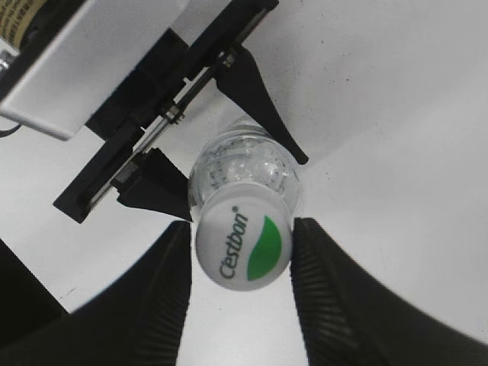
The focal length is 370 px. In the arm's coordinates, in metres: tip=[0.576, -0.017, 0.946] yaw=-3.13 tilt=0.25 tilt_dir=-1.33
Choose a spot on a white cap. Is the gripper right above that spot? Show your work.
White cap: at (242, 248)
Where the gripper would land: (242, 247)
Offset right in the image ≈ 0.001 m
Offset up in the image ≈ 0.003 m
Image right, in the arm's axes = (cos(yaw), sin(yaw)) = (cos(-3.13), sin(-3.13)) = (-1.000, -0.012)
Image up, in the arm's axes = (-sin(yaw), cos(yaw)) = (0.012, -1.000)
Move = offset right * image right + offset up * image up = 0.001 * (-1.000, -0.012) + 0.003 * (0.012, -1.000) = (-0.001, -0.003) m
Target = tip + move = (0.576, -0.017) + (-0.001, -0.003) = (0.575, -0.020) m
Length of the move = sqrt((-0.001)^2 + (-0.003)^2) = 0.003 m
Lined up (within 0.02 m)? 0.003 < 0.02, so yes
